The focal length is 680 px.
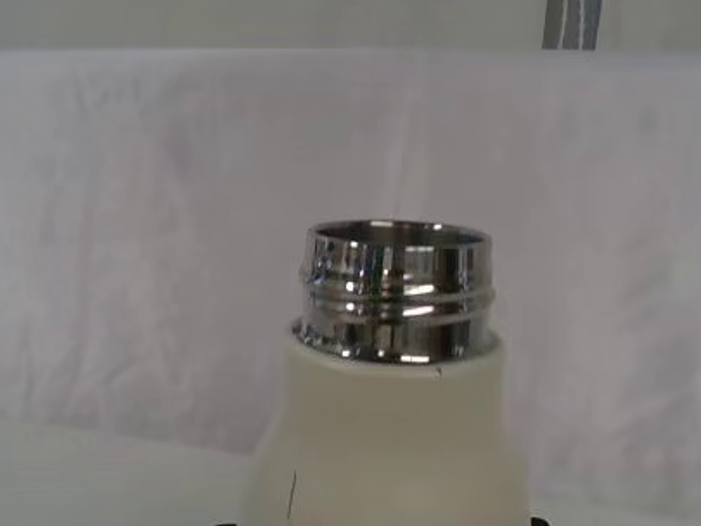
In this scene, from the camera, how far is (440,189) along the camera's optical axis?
0.506m

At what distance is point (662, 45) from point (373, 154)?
34.2 cm

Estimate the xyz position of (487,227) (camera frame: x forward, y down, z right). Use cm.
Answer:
(50.4, -2.5, 10.0)

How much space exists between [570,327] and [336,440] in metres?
0.400

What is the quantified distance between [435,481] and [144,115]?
0.491m

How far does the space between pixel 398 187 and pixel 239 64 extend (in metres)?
0.156

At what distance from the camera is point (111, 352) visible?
0.604 metres

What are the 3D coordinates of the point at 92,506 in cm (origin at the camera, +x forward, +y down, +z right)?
(43.9, 16.1, -17.1)

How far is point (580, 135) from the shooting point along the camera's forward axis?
481 millimetres

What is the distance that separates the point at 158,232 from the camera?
57.3 cm

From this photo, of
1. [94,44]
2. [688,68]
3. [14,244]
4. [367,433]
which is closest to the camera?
[367,433]

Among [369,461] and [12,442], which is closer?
[369,461]

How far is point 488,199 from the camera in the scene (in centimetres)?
50.1

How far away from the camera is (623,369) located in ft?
1.624

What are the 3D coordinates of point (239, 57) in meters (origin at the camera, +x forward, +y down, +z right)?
(0.539, -0.157, -0.085)

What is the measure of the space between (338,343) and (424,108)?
0.390 metres

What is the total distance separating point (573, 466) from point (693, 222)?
200 millimetres

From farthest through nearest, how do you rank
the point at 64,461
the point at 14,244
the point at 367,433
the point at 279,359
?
the point at 14,244 → the point at 279,359 → the point at 64,461 → the point at 367,433

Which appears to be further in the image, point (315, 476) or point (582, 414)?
point (582, 414)

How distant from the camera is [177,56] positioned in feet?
1.822

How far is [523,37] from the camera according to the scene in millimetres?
695

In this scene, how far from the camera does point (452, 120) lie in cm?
49.9

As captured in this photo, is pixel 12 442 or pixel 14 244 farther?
pixel 14 244
